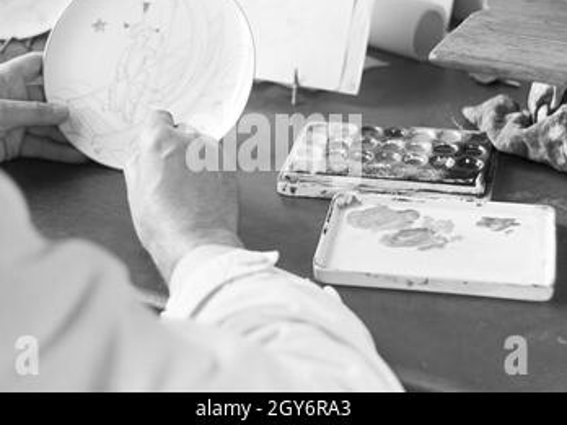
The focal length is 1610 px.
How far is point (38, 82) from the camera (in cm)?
157.2
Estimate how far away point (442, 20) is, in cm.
178.1
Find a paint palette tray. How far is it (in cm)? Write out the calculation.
Pixel: (439, 246)
Edges: (321, 240), (554, 254)
Size in pixels = √((554 − 321)² + (254 − 240)²) = 233 px
Real size ≈ 19.9 cm
Distance = focal length × real size ÷ size in pixels = 1610 × 19.9 ÷ 233 = 137.5 cm
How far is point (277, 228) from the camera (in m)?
1.434
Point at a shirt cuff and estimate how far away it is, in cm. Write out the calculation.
Pixel: (210, 276)
Edges: (163, 313), (277, 253)
Size in pixels = √((277 − 163)² + (313 − 253)²) = 129 px
Real size ≈ 10.0 cm
Distance = focal length × real size ÷ size in pixels = 1610 × 10.0 ÷ 129 = 124.8 cm
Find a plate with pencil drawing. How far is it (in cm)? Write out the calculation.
Pixel: (149, 57)
Edges: (48, 96), (246, 20)
Size in pixels = √((246 − 48)² + (96 − 20)²) = 212 px
Real size ≈ 20.5 cm
Distance = focal length × real size ÷ size in pixels = 1610 × 20.5 ÷ 212 = 155.7 cm
